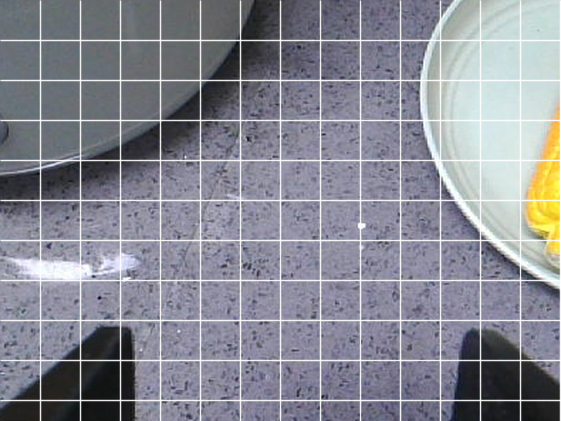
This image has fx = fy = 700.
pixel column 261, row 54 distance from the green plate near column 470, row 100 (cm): 11
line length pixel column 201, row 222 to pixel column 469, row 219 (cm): 12
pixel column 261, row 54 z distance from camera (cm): 37
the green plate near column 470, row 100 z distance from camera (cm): 35
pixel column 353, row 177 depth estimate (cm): 34
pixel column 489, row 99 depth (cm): 35
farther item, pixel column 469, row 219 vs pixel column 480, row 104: pixel column 480, row 104
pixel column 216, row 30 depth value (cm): 31
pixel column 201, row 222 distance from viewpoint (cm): 33
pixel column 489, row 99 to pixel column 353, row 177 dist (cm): 8
